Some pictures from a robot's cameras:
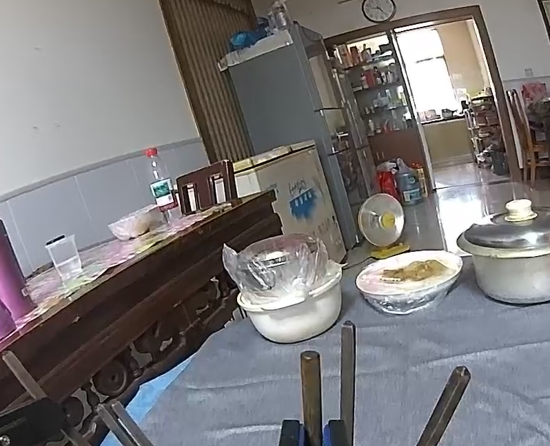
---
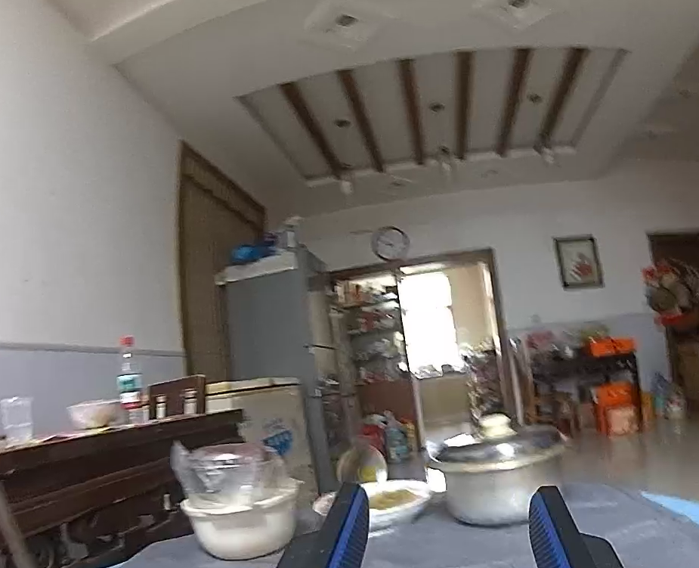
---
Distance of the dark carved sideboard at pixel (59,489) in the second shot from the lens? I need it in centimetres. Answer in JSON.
{"value_cm": 53.0}
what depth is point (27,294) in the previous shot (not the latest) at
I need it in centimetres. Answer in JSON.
{"value_cm": 62.7}
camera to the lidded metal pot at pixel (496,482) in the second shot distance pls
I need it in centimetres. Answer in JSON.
{"value_cm": 54.6}
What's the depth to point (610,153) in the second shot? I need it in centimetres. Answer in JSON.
{"value_cm": 415.2}
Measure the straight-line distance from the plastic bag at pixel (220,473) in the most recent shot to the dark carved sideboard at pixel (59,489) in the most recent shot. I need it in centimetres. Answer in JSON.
{"value_cm": 25.7}
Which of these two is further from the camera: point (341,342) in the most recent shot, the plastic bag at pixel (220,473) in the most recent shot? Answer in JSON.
{"value": "point (341,342) in the most recent shot"}
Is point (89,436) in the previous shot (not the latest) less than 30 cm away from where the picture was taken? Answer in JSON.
{"value": false}
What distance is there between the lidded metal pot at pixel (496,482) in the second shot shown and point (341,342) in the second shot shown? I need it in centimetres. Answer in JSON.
{"value_cm": 384.0}
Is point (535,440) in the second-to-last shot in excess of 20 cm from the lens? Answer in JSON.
{"value": true}
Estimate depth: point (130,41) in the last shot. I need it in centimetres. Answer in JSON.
{"value_cm": 210.9}
